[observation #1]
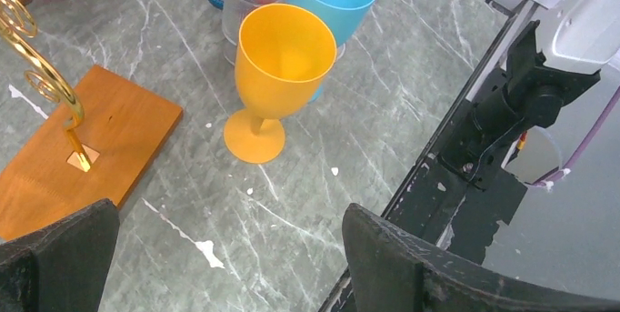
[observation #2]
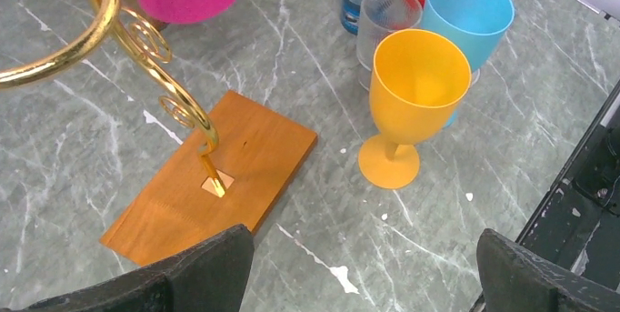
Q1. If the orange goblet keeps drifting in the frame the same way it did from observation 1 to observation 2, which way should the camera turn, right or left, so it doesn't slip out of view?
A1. Right.

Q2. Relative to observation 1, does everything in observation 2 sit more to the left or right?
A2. Right.

